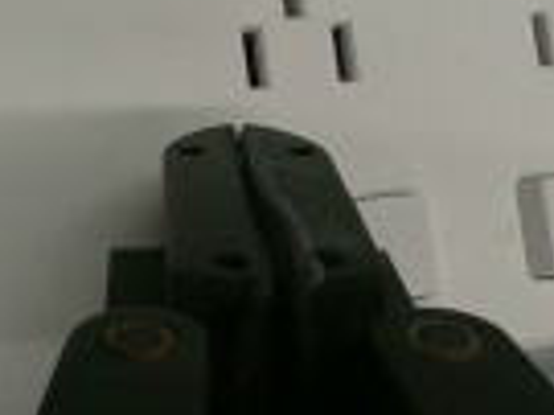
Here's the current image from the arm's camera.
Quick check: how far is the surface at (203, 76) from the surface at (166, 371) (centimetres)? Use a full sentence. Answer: Between the surface at (203, 76) and the surface at (166, 371), the distance is 5.5 centimetres.
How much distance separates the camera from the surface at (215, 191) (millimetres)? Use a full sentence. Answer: The surface at (215, 191) sits 88 millimetres from the camera.
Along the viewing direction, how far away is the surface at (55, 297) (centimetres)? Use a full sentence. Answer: From where the picture was taken, the surface at (55, 297) is about 10.5 centimetres away.
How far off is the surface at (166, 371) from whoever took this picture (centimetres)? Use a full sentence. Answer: The surface at (166, 371) has a depth from the camera of 6.8 centimetres.
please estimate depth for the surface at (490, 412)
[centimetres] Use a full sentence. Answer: The range from the camera to the surface at (490, 412) is 6.8 centimetres.
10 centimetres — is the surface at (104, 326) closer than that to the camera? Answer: yes
